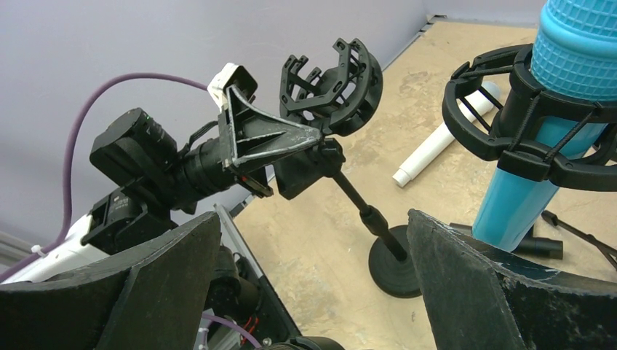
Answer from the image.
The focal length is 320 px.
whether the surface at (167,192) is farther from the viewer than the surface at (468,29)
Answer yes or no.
no
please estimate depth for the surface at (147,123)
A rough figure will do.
0.31 meters
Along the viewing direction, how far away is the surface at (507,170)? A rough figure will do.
0.13 meters
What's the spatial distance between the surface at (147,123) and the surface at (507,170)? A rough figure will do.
0.31 meters
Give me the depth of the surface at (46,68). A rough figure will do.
0.50 meters
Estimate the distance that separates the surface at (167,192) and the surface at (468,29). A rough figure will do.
0.72 meters
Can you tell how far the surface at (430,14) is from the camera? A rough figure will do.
0.83 meters
